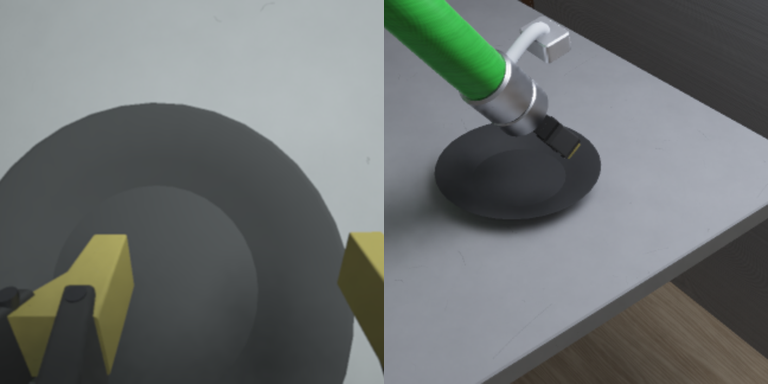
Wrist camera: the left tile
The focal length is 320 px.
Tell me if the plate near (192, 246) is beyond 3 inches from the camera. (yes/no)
yes
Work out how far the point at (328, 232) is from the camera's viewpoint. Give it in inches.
Estimated at 6.1 inches.
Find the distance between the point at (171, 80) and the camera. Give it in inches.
8.0 inches.
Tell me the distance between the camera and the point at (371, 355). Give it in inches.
I'd estimate 6.4 inches.
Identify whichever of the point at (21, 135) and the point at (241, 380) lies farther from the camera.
The point at (21, 135) is the farther one.
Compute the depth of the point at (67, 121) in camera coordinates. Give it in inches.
Depth: 8.1 inches.
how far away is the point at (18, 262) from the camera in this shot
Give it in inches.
That's 7.1 inches.
